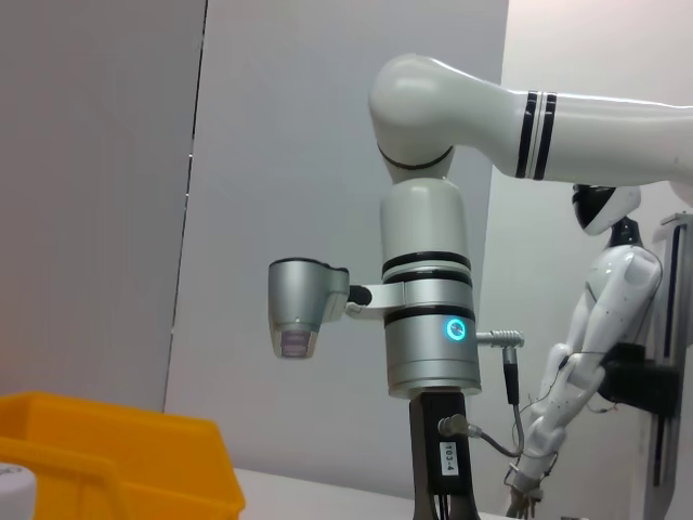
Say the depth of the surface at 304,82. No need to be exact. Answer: 34 in
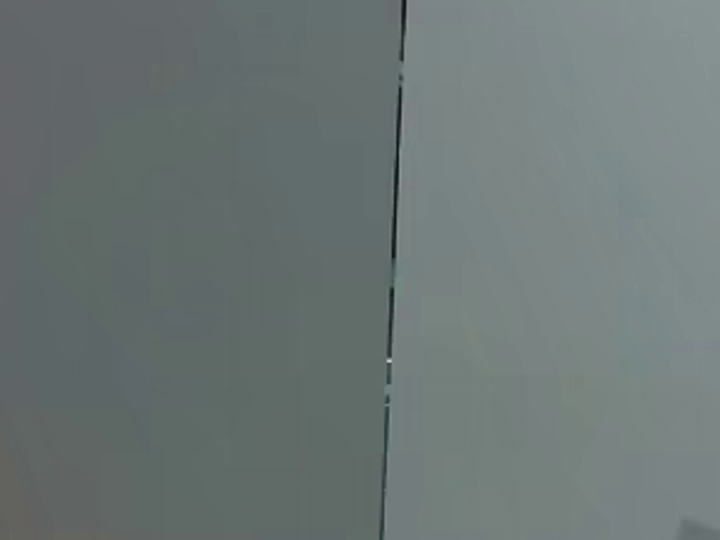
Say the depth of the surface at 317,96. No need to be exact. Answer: 34 in
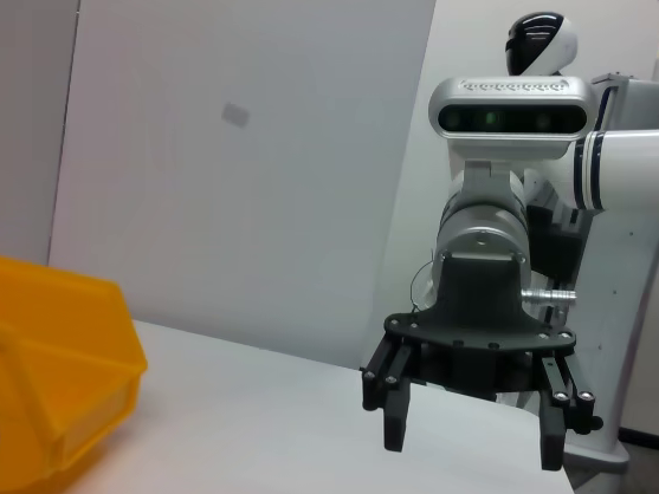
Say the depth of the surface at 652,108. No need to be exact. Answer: 74 in
